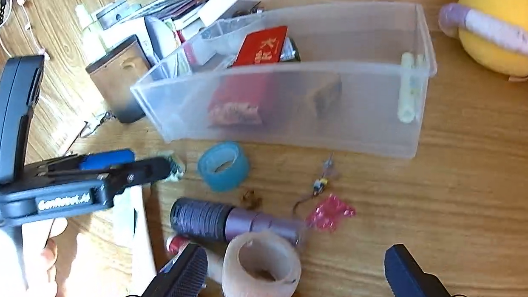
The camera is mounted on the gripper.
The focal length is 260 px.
### Which is wider in real life, the translucent tape roll @ (262,269) or the pink charm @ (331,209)?
The translucent tape roll.

### Is the blue tape roll @ (220,179) wider than a width of 8 centimetres?
No.

### If the blue tape roll @ (220,179) stays put, which way does the pink charm go to reach it, right or left?
Left.

### To move the blue tape roll @ (220,179) onto the spot where the translucent tape roll @ (262,269) is, which way and how far in camera left/right, up/down and forward/back? Round it.
Right: 4 centimetres; down: 5 centimetres; back: 6 centimetres.

### Which direction on screen, down or up, brings the translucent tape roll @ (262,269) to the pink charm?
Up.

